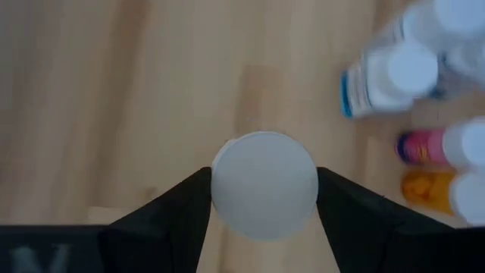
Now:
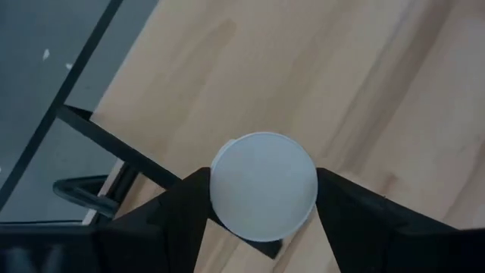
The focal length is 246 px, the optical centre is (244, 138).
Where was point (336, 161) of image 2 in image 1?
[76, 203]
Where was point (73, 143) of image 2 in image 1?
out of view
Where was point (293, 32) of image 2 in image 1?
out of view
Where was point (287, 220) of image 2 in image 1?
moved
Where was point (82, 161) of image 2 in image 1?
out of view
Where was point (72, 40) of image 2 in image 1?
out of view
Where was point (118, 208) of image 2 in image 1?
out of view
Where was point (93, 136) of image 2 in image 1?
out of view
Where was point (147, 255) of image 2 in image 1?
on the gripper
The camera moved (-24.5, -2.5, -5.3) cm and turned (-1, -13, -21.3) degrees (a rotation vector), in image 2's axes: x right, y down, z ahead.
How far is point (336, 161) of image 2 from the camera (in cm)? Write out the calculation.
Match in image 1: (76, 203)
Lens distortion: small
Corrected for the turn = (76, 203) rotated by (1, 13, 21.3) degrees = (138, 143)
Parallax in x = 138 - 336 = -198 px
Pixels from centre = 138 - 244 = -106 px
Depth = (focal length × move right - pixels from centre × move ahead) / parallax = (246 × (-24.5) - (-106) × (-5.3)) / (-198) = (-6027 - 561.8) / (-198) = -6588.8 / (-198) = 33.3 cm
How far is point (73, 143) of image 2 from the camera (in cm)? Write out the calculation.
Match in image 1: out of view, so can't triangulate
Depth ≈ 139.5 cm
